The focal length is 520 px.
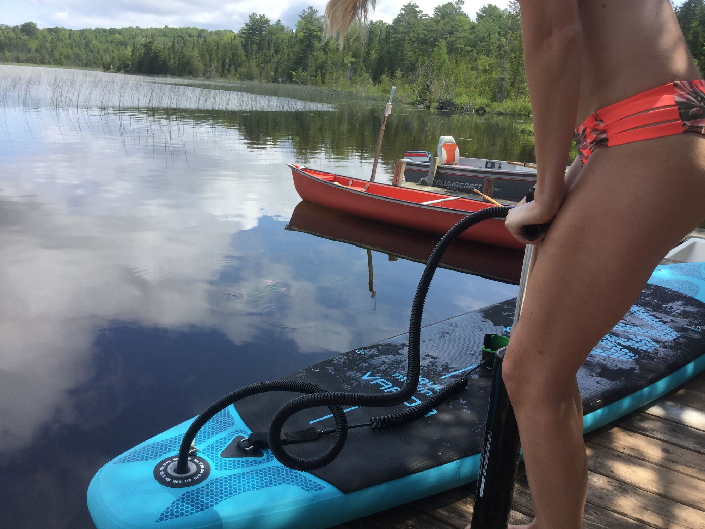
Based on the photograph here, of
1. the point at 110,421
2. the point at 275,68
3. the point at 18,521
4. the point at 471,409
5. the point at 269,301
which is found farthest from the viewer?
the point at 275,68

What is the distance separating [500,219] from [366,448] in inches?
238

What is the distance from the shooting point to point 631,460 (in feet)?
6.74

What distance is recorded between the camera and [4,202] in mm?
8312

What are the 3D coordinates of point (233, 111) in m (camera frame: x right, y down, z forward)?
(-5.83, -7.48, 25.34)

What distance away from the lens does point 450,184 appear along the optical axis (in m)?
11.8

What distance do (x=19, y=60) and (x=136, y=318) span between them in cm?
8344

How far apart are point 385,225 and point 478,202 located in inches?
70.0

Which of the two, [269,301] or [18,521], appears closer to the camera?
[18,521]

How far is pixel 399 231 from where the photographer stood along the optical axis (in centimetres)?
851

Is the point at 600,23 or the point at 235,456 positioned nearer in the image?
the point at 600,23

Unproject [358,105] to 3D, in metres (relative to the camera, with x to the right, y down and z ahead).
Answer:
(0.43, -11.84, 38.59)

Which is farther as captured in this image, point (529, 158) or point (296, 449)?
point (529, 158)

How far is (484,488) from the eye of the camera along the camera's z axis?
1342 mm

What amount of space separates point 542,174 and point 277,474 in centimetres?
138

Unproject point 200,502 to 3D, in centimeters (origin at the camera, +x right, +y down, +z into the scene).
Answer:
(-50, 77, 169)

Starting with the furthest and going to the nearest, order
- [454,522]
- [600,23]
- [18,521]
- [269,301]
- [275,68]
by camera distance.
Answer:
[275,68], [269,301], [18,521], [454,522], [600,23]

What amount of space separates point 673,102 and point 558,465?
72 cm

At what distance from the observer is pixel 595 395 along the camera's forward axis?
2.28 meters

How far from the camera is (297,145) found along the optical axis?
55.6 ft

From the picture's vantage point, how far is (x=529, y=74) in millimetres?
979

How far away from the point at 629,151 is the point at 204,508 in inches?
61.9

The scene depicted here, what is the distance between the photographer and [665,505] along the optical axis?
5.92 feet
